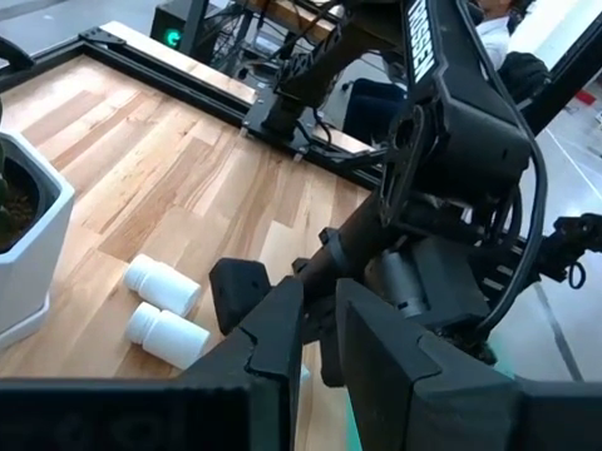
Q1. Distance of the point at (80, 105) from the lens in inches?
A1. 23.2 inches

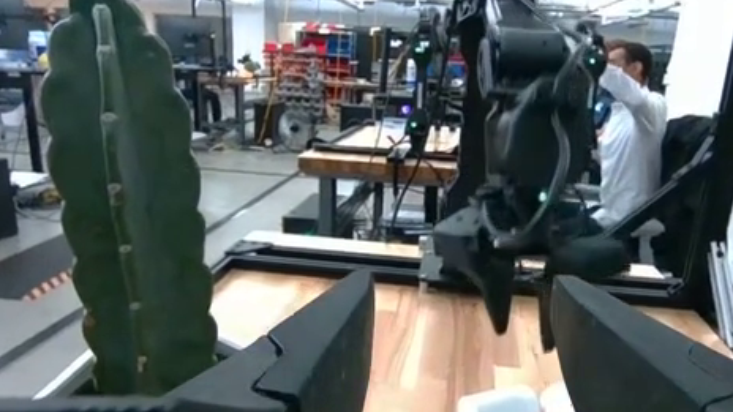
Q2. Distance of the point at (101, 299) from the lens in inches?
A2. 11.0 inches

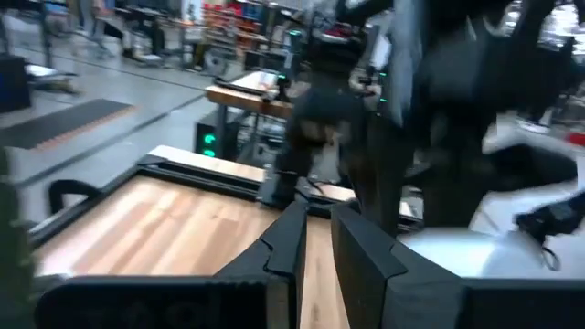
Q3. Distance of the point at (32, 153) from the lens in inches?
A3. 90.3 inches

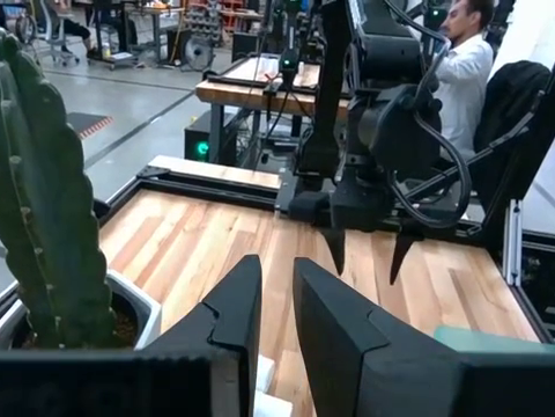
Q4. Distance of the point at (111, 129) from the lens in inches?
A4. 138.6 inches

